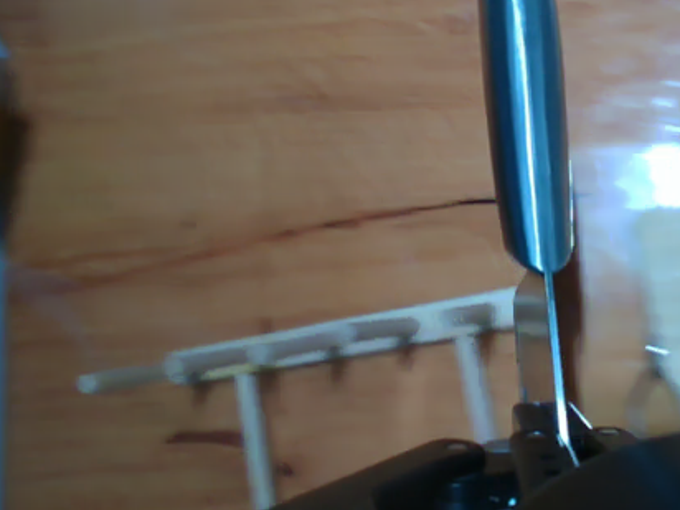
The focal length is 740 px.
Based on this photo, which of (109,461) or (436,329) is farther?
(109,461)

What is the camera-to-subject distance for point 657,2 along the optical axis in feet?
1.23

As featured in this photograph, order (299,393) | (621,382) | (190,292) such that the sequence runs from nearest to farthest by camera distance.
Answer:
(621,382) → (299,393) → (190,292)

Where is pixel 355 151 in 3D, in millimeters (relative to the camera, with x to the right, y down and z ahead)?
(9, -60, 431)

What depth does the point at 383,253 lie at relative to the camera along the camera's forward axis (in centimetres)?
42.1

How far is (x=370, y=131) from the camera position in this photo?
429 mm

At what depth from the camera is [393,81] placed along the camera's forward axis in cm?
42.5

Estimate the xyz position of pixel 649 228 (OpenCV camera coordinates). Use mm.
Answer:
(151, -13, 352)

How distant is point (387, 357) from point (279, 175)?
0.12 metres

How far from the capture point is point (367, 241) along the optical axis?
42.5 centimetres

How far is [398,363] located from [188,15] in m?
0.25

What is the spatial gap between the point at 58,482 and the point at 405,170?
0.958 feet

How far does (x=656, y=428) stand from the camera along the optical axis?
35.9 cm

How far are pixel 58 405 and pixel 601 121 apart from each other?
37.1cm

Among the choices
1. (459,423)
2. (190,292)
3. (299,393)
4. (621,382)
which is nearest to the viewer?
(621,382)

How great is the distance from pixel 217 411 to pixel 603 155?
0.869 feet

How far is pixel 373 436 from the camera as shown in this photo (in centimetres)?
41.6

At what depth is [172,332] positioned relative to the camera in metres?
0.47

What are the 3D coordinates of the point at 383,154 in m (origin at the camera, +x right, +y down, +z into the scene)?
(0.025, -0.057, 0.425)

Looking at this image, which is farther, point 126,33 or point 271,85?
point 126,33

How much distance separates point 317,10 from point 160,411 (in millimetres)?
258

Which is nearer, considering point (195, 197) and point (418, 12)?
point (418, 12)

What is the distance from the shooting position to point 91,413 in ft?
1.59
